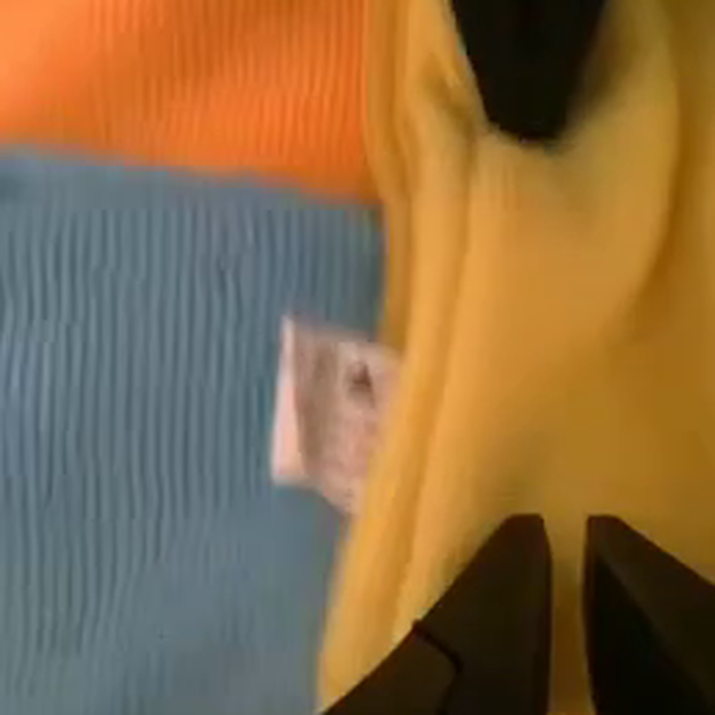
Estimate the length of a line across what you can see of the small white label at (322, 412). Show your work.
True span ~ 2.2 cm
Edge pixels: (302, 485), (344, 333)
Span in the image = sqrt((344 - 302)**2 + (485 - 333)**2) = 158 px
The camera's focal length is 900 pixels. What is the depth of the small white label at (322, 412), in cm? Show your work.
Depth = focal length * true span / span in the image = 900 * 2.2 / 158 = 12.5 cm
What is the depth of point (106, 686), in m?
0.126
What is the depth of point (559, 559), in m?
0.110
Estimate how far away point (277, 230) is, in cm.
12.8
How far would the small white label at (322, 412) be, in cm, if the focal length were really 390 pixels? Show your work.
Depth = focal length * true span / span in the image = 390 * 2.2 / 158 = 5.4 cm
